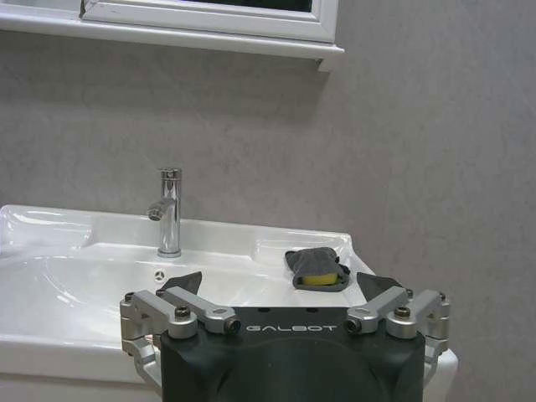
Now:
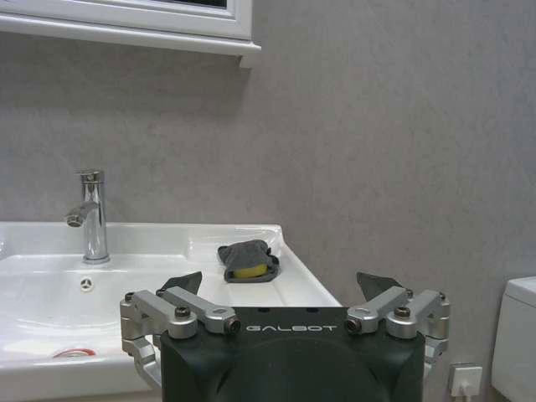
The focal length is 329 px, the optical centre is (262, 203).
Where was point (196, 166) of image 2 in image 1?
[268, 168]
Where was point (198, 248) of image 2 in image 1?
[265, 251]
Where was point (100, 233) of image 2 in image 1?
[175, 228]
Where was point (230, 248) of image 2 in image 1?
[298, 254]
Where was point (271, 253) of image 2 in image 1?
[340, 262]
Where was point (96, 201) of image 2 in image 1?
[174, 197]
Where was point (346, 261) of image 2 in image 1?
[418, 277]
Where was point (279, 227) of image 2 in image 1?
[348, 235]
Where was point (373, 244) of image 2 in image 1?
[450, 261]
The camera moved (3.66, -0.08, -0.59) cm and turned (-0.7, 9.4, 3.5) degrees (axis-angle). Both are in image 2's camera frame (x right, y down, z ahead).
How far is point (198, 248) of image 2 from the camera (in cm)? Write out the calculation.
In image 1: (265, 251)
Lens distortion: small
Corrected for the turn = (265, 251) rotated by (0.7, -9.4, -3.5) degrees = (214, 249)
Disparity in x = 214 - 198 = 16 px
Pixels from centre = 214 - 262 = -48 px
Depth = (focal length × move right - pixels from centre × move ahead) / disparity = (329 × 3.66 - (-48) × (-0.59)) / 16 = (1204.14 - 28.32) / 16 = 1175.82 / 16 = 73.5 cm
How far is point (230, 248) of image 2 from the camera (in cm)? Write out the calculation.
In image 1: (298, 254)
Lens distortion: small
Corrected for the turn = (298, 254) rotated by (0.7, -9.4, -3.5) degrees = (247, 249)
Disparity in x = 247 - 230 = 17 px
Pixels from centre = 247 - 262 = -15 px
Depth = (focal length × move right - pixels from centre × move ahead) / disparity = (329 × 3.66 - (-15) × (-0.59)) / 17 = (1204.14 - 8.85) / 17 = 1195.29 / 17 = 70.3 cm
